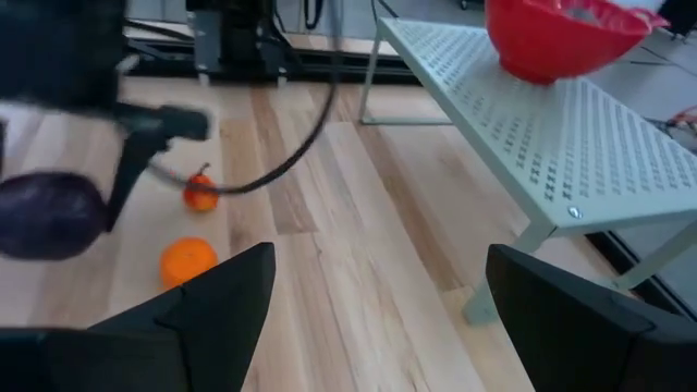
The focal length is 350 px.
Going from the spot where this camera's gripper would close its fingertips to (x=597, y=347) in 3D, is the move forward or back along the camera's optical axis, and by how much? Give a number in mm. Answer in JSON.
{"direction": "back", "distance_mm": 44}

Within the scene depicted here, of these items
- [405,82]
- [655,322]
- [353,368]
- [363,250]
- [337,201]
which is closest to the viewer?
[655,322]

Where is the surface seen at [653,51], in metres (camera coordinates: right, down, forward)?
(3.188, -1.537, 3.682)

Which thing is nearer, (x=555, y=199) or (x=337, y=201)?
(x=555, y=199)

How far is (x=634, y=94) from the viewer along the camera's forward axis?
2.855m

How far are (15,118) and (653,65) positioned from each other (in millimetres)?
4815

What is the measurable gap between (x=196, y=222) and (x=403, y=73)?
421 millimetres

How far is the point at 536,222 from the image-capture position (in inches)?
8.50

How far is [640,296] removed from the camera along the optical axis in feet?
1.201

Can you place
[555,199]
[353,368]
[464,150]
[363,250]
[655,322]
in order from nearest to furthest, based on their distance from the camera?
[655,322] → [555,199] → [353,368] → [363,250] → [464,150]

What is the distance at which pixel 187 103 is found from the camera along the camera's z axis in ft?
1.435

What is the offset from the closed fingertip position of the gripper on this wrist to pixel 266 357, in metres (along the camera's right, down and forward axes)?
(-0.070, 0.095, 0.141)

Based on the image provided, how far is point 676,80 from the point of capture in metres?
3.341

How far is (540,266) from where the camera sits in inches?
3.44

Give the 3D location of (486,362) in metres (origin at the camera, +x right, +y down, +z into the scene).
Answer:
(0.109, 0.132, 0.282)

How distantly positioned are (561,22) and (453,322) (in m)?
0.262

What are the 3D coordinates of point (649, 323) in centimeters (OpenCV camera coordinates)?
(5.2, 2.2, 6.0)

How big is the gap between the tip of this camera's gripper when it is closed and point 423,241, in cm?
25.8

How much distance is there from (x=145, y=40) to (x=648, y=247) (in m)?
0.670

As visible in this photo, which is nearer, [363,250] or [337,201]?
[363,250]

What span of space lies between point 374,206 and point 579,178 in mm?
192

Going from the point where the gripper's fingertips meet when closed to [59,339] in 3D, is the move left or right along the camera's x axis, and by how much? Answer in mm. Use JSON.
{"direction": "left", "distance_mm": 41}

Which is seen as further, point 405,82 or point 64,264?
point 405,82

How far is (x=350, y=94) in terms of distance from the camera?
0.535m

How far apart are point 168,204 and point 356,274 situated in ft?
0.608

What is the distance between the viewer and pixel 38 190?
0.209 meters

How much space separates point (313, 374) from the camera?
0.818 feet
